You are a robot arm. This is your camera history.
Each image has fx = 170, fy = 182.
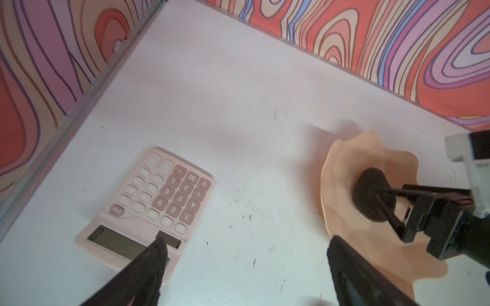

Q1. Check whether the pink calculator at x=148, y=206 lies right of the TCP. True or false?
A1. false

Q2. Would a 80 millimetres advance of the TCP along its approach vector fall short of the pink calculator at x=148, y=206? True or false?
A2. true

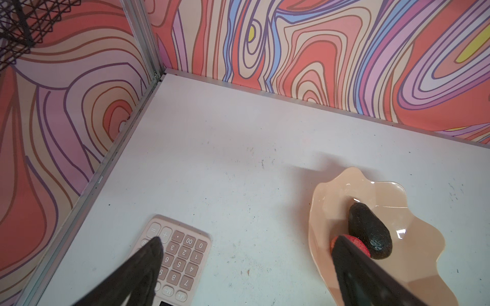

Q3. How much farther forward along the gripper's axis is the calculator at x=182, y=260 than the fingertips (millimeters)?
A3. In the pointing direction, the distance still to close between the jaws and the calculator at x=182, y=260 is 118 millimetres.

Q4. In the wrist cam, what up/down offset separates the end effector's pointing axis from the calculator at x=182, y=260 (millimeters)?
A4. In the gripper's frame, the calculator at x=182, y=260 sits relative to its pointing line, up or down, at 192 millimetres down.

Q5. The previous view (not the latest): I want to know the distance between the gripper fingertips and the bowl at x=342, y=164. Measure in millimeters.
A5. Distance from the fingertips to the bowl at x=342, y=164: 315 millimetres.

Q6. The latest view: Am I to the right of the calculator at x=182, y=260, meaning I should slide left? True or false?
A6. true

